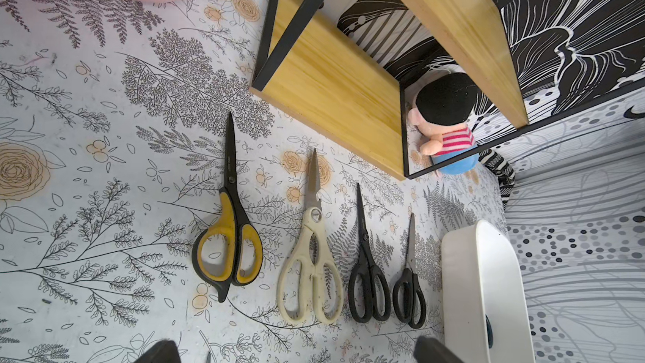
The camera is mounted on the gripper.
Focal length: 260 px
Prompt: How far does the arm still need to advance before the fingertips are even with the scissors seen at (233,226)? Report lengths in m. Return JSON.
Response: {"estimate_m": 0.141}

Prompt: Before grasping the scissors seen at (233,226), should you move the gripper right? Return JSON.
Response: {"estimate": false}

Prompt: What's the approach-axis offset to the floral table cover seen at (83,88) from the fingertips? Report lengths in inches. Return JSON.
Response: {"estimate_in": 6.4}

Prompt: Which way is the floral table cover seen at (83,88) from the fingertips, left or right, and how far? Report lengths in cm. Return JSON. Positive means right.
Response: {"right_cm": -16.7}

